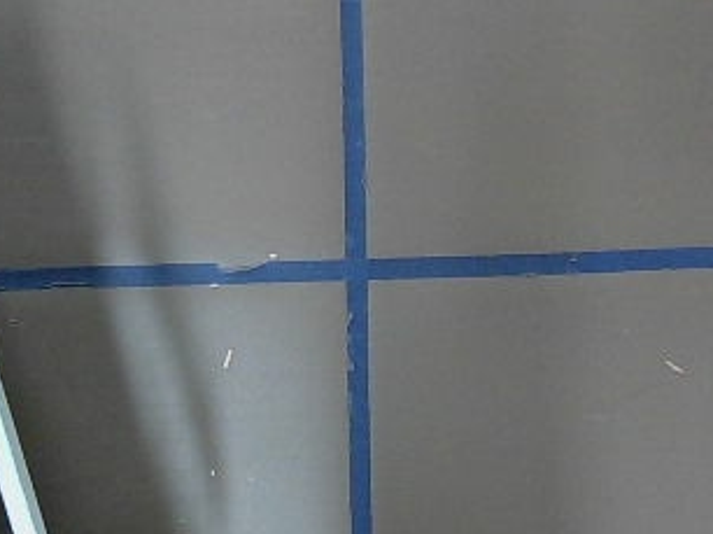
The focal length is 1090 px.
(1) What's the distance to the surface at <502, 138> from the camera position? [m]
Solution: 0.498 m
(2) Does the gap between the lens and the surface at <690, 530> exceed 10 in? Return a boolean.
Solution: true
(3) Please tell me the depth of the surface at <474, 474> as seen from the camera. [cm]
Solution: 50.1 cm
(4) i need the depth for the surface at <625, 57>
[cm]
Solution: 49.8 cm
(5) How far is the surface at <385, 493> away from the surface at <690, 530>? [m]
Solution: 0.144 m
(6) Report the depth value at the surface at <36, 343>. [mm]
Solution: 493 mm
